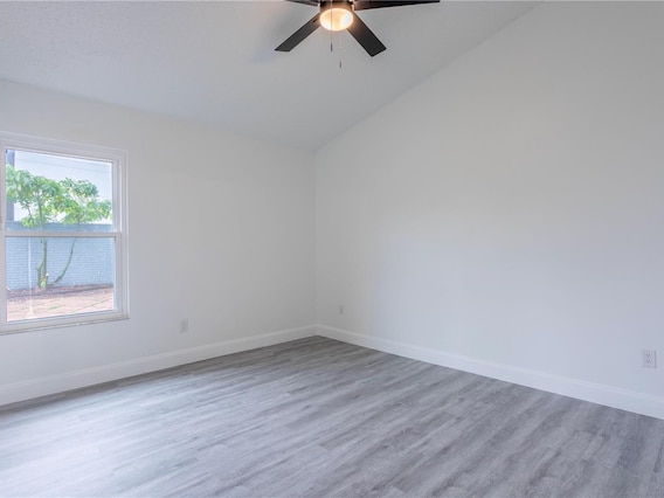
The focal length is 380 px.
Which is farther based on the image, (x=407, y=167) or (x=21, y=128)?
(x=407, y=167)

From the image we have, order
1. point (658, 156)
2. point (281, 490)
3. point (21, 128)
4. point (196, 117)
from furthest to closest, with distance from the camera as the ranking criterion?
1. point (196, 117)
2. point (21, 128)
3. point (658, 156)
4. point (281, 490)

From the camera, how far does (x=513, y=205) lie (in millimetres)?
3269

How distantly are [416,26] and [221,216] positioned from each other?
2.63m

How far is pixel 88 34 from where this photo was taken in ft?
8.54

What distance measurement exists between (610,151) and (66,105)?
14.2ft

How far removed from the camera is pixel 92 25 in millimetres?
2540

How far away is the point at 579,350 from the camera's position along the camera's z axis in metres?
2.90

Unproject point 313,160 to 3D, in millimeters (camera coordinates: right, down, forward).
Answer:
(-236, -1180, 5064)

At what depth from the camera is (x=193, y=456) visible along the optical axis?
221cm

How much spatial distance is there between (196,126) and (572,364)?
407cm

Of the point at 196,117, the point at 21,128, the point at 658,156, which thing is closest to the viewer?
the point at 658,156

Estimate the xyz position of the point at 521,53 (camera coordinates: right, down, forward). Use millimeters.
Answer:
(1646, -1694, 3209)

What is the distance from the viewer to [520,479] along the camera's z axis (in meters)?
1.92

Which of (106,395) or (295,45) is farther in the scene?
(106,395)

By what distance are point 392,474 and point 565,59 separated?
10.8ft

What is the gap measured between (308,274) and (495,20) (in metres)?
3.38

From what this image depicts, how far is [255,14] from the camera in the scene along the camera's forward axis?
2.71 metres

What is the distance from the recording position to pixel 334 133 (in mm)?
4685

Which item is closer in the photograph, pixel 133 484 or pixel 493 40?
pixel 133 484

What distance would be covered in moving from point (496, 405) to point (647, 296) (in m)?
1.33

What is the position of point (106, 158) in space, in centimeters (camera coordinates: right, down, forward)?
(-202, -82, 348)

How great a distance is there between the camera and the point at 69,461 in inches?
85.9
